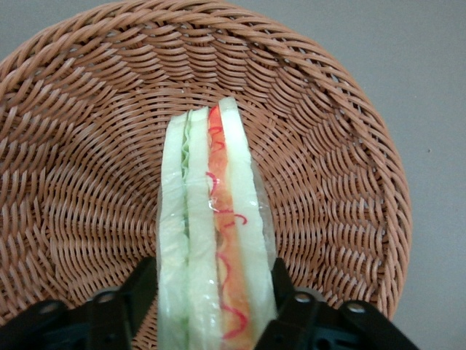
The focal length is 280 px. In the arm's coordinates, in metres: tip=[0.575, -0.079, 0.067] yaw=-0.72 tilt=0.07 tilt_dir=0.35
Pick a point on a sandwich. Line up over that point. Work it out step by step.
Sandwich: pixel (214, 240)
Going straight down, the gripper lands at: (214, 269)
Offset right in the picture ≈ 0.002 m
Offset up in the picture ≈ 0.027 m
Picture right, in the arm's axes = (cos(yaw), sin(yaw)) = (cos(-0.72), sin(-0.72)) = (0.752, -0.659)
Picture up, in the arm's axes = (-sin(yaw), cos(yaw)) = (0.659, 0.752)
Move = offset right * picture right + offset up * picture up = 0.002 * (0.752, -0.659) + 0.027 * (0.659, 0.752) = (0.019, 0.019) m
Goal = tip + move = (0.575, -0.079) + (0.019, 0.019) = (0.594, -0.060) m
Distance to move = sqrt(0.019^2 + 0.019^2) = 0.027 m
Lined up already (within 0.02 m)? 0.027 >= 0.02, so no
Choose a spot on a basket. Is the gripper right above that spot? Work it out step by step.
Basket: pixel (335, 167)
Going straight down, the gripper lands at: (214, 269)
Offset right in the picture ≈ 0.084 m
Offset up in the picture ≈ 0.055 m
Picture right, in the arm's axes = (cos(yaw), sin(yaw)) = (cos(-0.72), sin(-0.72)) = (0.752, -0.659)
Picture up, in the arm's axes = (-sin(yaw), cos(yaw)) = (0.659, 0.752)
Move = offset right * picture right + offset up * picture up = 0.084 * (0.752, -0.659) + 0.055 * (0.659, 0.752) = (0.099, -0.014) m
Goal = tip + move = (0.575, -0.079) + (0.099, -0.014) = (0.674, -0.093) m
Distance to move = sqrt(0.099^2 + (-0.014)^2) = 0.100 m
Lined up (within 0.02 m)? 0.100 >= 0.02, so no
